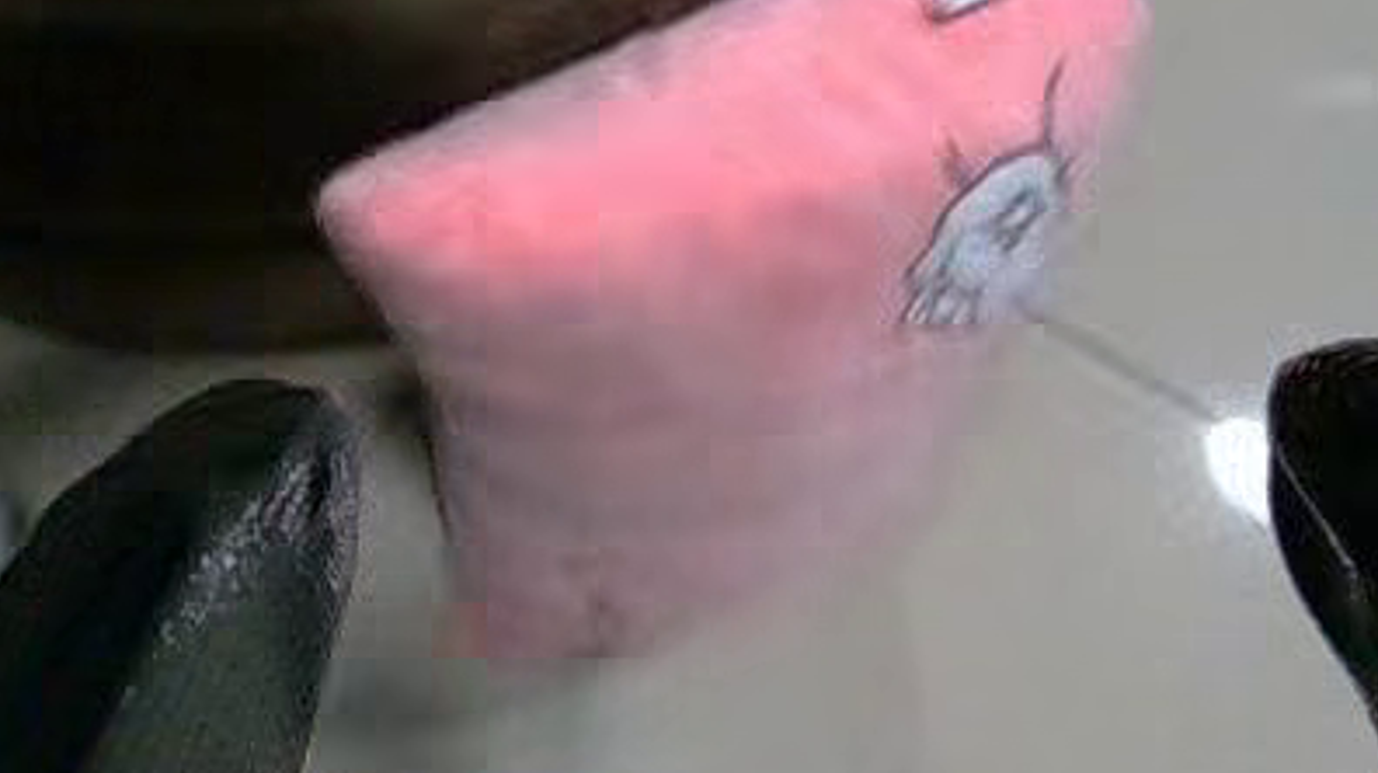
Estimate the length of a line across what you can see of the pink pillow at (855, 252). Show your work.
Actual size ≈ 25.0 cm
Edges: (435, 427), (1094, 153)
Apparent size = √((1094 − 435)² + (427 − 153)²) = 714 px
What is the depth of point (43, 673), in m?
0.065
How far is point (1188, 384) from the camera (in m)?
0.821
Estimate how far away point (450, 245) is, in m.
0.403
